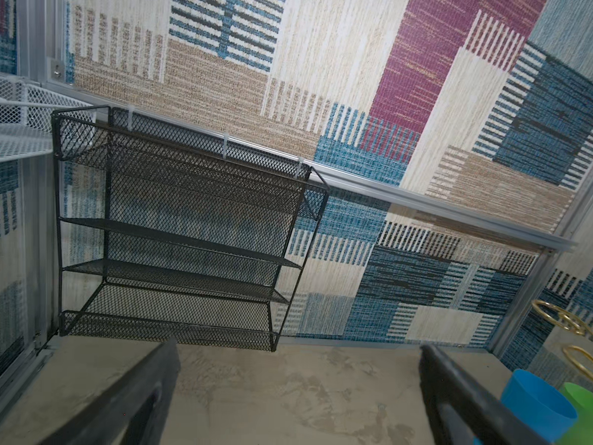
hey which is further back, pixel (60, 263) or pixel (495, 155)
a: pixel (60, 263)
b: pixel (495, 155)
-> b
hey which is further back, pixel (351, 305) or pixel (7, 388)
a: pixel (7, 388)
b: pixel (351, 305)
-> b
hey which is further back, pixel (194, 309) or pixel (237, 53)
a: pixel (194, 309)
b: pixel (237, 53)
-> a
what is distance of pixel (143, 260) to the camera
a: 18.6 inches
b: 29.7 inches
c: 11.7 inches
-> a
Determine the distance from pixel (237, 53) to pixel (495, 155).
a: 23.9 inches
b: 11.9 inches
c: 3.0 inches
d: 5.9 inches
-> a
